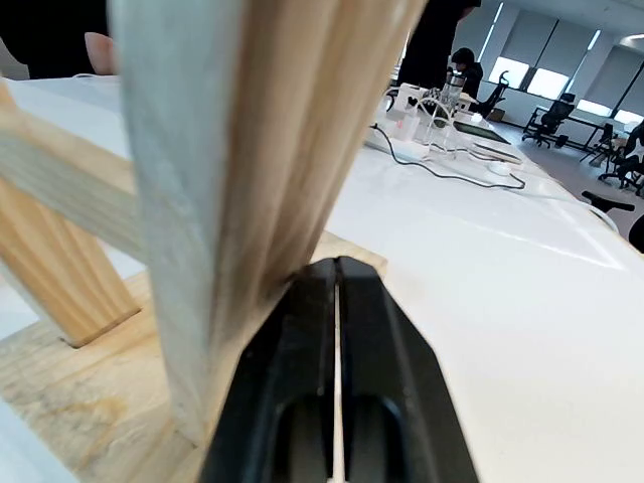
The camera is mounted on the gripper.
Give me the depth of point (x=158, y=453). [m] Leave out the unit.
0.139
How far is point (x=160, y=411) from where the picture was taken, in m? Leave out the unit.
0.153
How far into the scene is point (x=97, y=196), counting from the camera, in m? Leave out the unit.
0.085
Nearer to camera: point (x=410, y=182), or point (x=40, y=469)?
point (x=40, y=469)
